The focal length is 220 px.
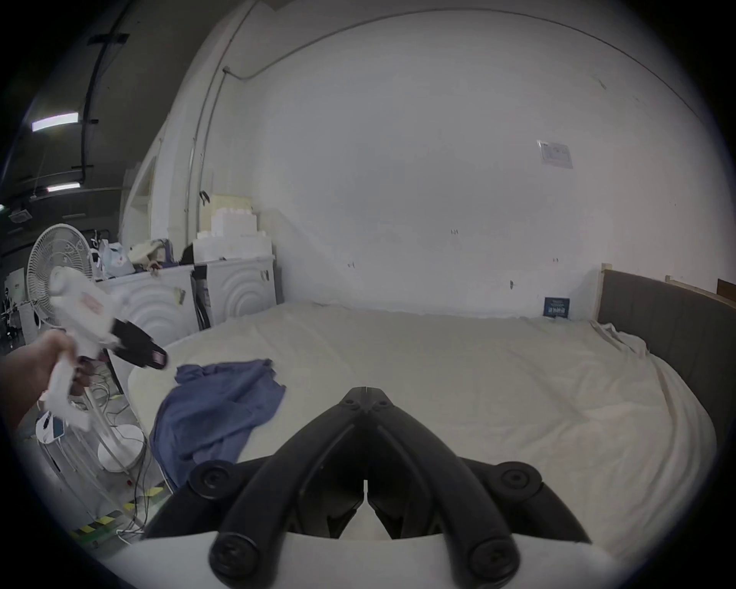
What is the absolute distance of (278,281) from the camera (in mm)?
1680

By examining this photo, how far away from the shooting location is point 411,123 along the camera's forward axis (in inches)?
41.99

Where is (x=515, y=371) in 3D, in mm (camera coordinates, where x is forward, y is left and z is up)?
(518, -429, -224)

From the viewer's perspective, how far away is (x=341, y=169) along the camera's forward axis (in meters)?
1.30

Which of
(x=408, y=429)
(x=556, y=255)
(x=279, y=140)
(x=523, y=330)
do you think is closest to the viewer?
(x=408, y=429)

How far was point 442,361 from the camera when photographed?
2.081 ft

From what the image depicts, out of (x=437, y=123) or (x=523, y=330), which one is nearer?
(x=523, y=330)

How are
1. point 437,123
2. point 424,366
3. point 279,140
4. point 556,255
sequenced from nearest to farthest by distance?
point 424,366, point 556,255, point 437,123, point 279,140

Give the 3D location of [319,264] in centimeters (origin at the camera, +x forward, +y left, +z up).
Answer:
(149.6, 34.3, 21.4)

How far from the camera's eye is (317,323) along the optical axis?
1.01 metres

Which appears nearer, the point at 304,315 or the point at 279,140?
the point at 304,315

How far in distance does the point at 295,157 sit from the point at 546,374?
1.95m

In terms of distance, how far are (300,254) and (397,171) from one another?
2.921 feet

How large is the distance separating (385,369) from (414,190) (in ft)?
3.34

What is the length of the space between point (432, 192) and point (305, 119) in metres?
1.20

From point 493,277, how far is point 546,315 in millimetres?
408

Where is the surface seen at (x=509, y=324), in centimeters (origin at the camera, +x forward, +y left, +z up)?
(88.7, -66.7, -14.2)

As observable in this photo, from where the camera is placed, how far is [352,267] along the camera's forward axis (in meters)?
1.40

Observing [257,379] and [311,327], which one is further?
[311,327]

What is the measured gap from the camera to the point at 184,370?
507 millimetres

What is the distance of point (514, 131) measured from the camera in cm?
84.1

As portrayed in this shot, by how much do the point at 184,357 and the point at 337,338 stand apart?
623 millimetres

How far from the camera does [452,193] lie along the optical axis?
1081 millimetres
